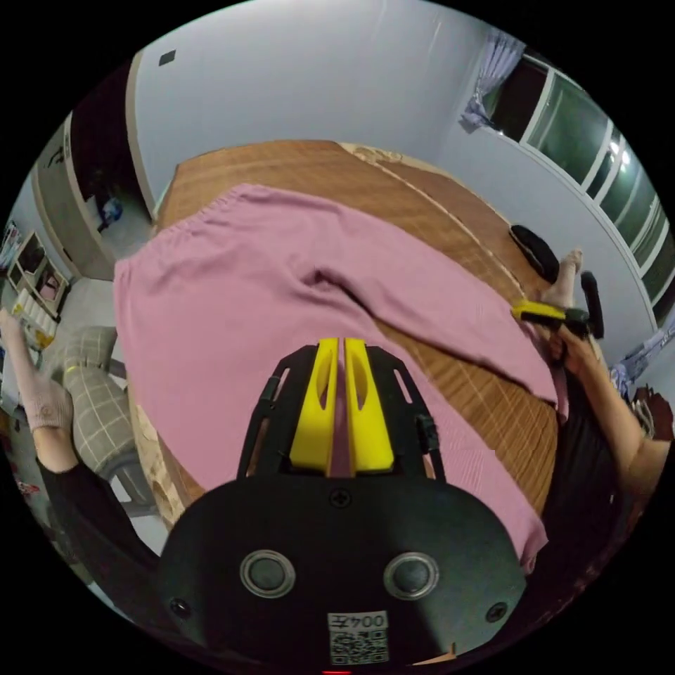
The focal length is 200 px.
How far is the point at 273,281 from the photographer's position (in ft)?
0.87

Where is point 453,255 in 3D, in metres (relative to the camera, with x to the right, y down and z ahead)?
(0.285, -0.226, 0.424)

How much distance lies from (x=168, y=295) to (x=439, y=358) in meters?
0.43

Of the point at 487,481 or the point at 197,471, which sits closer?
the point at 197,471

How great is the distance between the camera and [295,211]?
35.7 centimetres

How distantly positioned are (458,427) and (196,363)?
34.9 cm

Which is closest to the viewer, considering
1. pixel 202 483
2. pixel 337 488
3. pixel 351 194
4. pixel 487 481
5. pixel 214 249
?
pixel 337 488

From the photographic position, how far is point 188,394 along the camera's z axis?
183 mm

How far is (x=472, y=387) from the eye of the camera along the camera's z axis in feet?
0.90

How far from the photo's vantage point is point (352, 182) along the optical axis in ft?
1.70

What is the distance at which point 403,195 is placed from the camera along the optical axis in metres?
0.54

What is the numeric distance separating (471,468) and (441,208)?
782mm

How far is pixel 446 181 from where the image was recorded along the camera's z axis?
85.3 centimetres

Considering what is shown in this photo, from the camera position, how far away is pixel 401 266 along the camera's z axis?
34.0 cm

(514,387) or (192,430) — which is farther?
(514,387)

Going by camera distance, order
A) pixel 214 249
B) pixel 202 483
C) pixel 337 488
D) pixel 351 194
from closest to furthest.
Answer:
1. pixel 337 488
2. pixel 202 483
3. pixel 214 249
4. pixel 351 194

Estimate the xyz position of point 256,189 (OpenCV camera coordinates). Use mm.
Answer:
(-198, -363, 354)

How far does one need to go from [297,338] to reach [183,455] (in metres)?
0.19

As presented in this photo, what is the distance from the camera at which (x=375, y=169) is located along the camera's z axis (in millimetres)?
647

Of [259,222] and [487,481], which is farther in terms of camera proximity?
[259,222]

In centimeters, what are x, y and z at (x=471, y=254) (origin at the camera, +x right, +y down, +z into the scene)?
(36.8, -25.6, 45.3)

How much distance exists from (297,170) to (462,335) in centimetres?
71.6

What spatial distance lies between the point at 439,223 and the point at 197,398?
70.0cm
